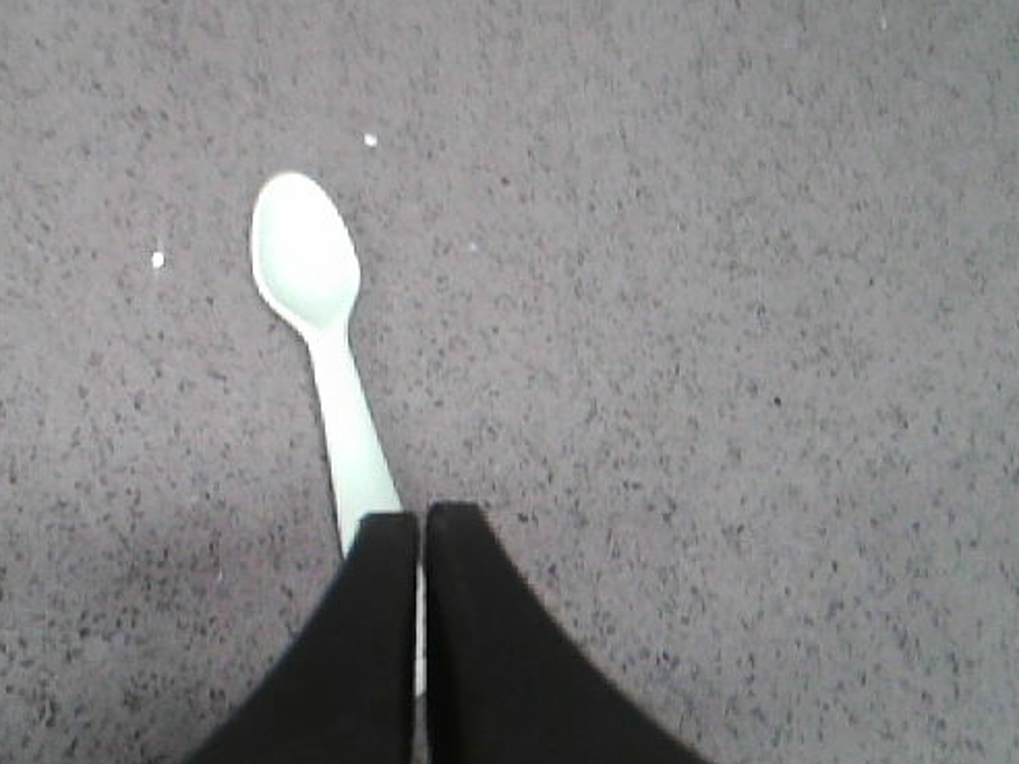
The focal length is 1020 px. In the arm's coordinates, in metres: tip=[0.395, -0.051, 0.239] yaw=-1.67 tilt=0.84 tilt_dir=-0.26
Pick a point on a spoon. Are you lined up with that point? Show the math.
Spoon: pixel (303, 257)
Where the gripper would land if lowered straight down: (293, 708)
Gap right in the image ≈ -0.005 m
Gap up in the image ≈ 0.129 m
Image right, in the arm's axes = (cos(yaw), sin(yaw)) = (cos(-1.67), sin(-1.67)) = (-0.099, -0.995)
Image up, in the arm's axes = (-sin(yaw), cos(yaw)) = (0.995, -0.099)
Move = gap right * image right + gap up * image up = -0.005 * (-0.099, -0.995) + 0.129 * (0.995, -0.099) = (0.129, -0.008) m
Target = tip + move = (0.395, -0.051) + (0.129, -0.008) = (0.524, -0.059) m
Distance to move = sqrt(0.129^2 + (-0.008)^2) = 0.129 m
Lined up (within 0.02 m)? 0.129 >= 0.02, so no
